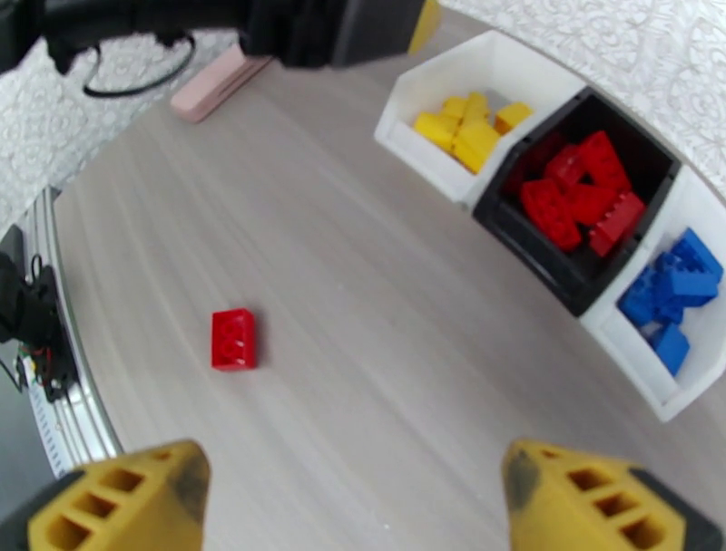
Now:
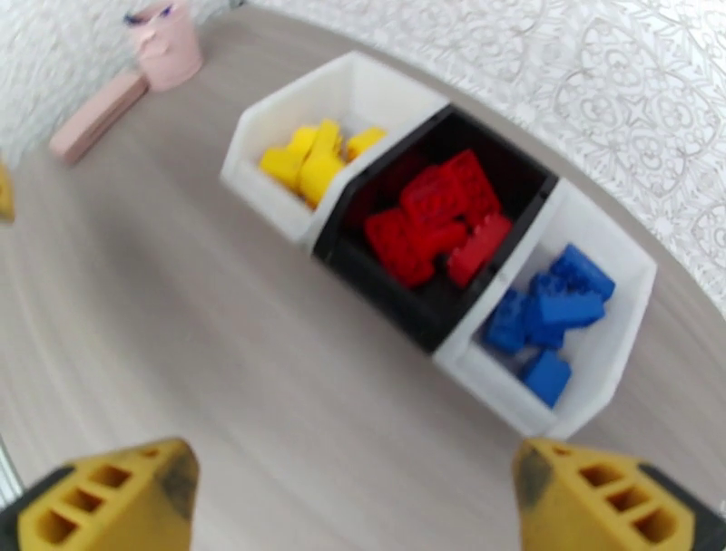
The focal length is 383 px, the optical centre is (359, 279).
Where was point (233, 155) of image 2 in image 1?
[388, 116]
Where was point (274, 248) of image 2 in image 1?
[429, 209]
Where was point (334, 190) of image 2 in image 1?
[498, 154]
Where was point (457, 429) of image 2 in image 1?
[591, 394]
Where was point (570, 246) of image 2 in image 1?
[689, 229]
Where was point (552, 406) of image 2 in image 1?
[674, 376]
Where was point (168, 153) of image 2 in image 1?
[308, 114]
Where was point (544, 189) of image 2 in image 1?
[671, 172]
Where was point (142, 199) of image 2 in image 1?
[284, 156]
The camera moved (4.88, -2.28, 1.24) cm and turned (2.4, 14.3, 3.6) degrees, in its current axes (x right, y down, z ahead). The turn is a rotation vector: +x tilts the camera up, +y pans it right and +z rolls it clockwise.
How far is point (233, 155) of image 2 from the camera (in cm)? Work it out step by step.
Same point in image 1: (388, 116)
Lens distortion: too large to triangulate
Estimated depth ≈ 31.3 cm
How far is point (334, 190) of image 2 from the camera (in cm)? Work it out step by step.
Same point in image 1: (498, 154)
Lens distortion: too large to triangulate
Estimated depth ≈ 27.0 cm
